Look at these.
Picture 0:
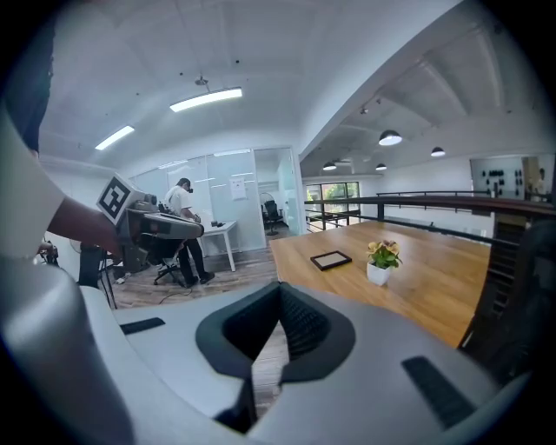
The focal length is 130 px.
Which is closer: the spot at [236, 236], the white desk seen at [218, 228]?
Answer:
the white desk seen at [218, 228]
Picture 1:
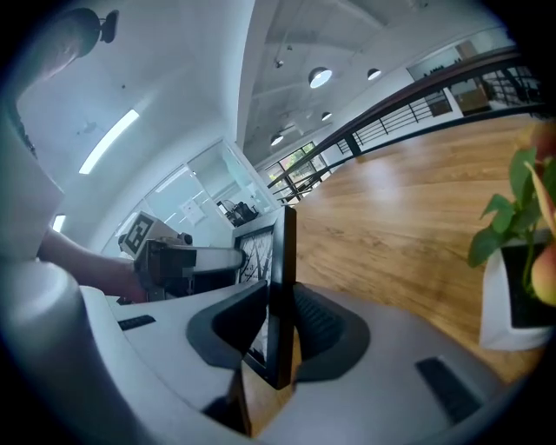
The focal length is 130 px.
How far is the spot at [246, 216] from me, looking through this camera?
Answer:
approximately 13.0 feet
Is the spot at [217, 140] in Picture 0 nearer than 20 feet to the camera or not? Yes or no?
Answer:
yes
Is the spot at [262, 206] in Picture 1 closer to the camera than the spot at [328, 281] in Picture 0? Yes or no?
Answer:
no
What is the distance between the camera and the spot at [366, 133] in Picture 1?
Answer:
approximately 13.2 feet
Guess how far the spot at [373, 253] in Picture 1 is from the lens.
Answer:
approximately 0.6 feet
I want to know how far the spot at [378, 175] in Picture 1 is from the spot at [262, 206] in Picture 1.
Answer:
approximately 10.0 feet
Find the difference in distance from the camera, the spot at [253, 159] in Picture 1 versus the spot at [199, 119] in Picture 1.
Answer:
approximately 7.7 feet
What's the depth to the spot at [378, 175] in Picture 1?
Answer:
approximately 1.2 feet
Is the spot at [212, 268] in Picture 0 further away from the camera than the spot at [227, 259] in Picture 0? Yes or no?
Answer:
no
